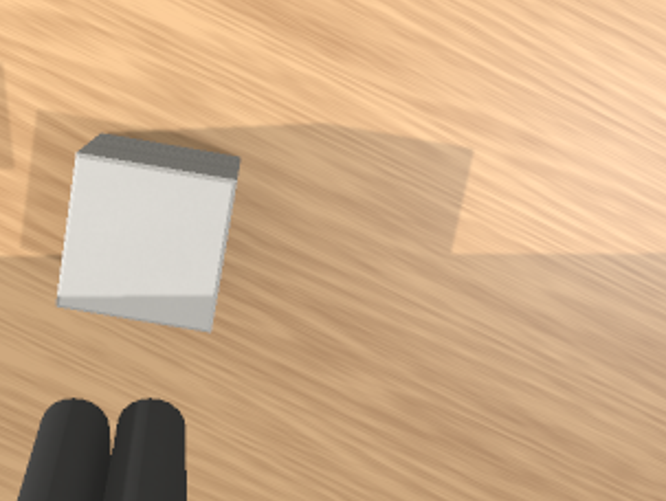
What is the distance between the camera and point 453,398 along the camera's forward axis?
0.24 m

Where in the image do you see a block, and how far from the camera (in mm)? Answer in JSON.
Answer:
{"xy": [148, 231], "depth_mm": 193}

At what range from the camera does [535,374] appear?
23.7 cm

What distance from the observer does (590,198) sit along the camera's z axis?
0.23m

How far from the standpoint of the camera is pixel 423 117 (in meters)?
0.22
